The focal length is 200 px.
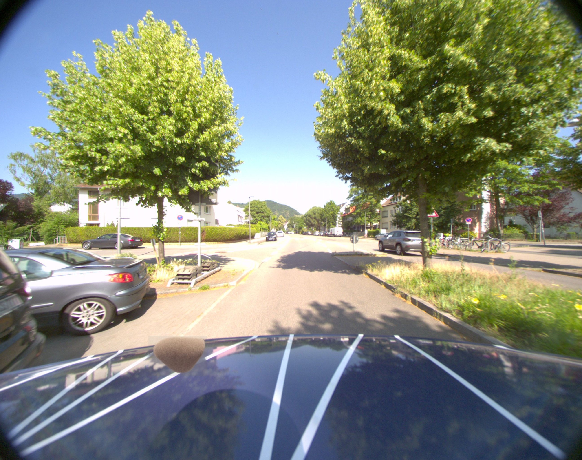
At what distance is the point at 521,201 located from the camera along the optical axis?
87.8 feet

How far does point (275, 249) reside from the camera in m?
17.9

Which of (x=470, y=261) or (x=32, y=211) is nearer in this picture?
(x=470, y=261)

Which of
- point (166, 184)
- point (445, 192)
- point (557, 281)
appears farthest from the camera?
point (557, 281)

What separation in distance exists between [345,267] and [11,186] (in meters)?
46.5

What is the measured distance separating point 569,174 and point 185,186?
540 inches

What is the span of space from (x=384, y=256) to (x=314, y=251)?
5.54 meters

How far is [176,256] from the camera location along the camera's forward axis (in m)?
13.4

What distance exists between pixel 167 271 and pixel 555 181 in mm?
14492

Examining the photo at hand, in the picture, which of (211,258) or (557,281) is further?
(211,258)

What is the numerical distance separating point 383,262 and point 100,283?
11.0m

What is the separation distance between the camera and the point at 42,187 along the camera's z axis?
3417 centimetres

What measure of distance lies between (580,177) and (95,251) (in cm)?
2784

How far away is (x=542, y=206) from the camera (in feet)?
91.0

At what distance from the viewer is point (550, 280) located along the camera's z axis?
23.6ft

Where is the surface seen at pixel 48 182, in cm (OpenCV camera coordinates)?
(-4244, -860, 3561)

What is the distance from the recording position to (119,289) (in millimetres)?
3405

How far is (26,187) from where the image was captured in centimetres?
3435

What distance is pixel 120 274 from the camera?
3.66 m

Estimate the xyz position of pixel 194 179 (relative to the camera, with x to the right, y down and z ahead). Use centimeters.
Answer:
(-281, -153, 586)

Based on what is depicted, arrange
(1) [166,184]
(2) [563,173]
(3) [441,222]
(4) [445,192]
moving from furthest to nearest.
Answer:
(3) [441,222], (2) [563,173], (1) [166,184], (4) [445,192]

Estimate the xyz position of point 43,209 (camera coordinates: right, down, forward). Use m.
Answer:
(-41.85, -3.78, 34.37)

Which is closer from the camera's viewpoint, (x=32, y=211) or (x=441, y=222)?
(x=441, y=222)
